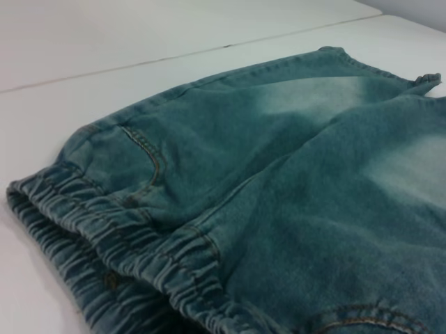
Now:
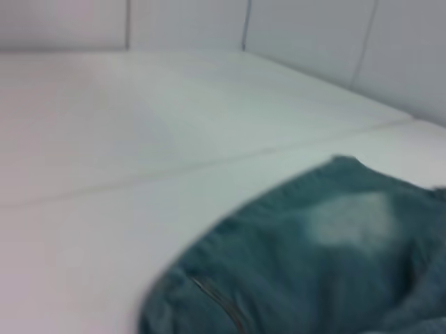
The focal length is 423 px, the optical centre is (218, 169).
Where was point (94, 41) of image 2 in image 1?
out of view
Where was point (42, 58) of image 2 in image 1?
out of view
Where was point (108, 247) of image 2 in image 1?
[46, 149]
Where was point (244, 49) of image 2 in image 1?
out of view
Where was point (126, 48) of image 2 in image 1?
out of view
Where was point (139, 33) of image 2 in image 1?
out of view
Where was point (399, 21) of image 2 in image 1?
out of view
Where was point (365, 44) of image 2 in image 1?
out of view
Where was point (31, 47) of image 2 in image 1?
out of view
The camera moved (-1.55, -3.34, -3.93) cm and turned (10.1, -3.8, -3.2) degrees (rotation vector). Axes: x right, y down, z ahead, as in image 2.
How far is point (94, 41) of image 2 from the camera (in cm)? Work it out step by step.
Same point in image 1: out of view, so can't triangulate
Depth ~ 101.5 cm
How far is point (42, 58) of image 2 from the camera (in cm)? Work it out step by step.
Same point in image 1: out of view, so can't triangulate
Depth ~ 89.9 cm
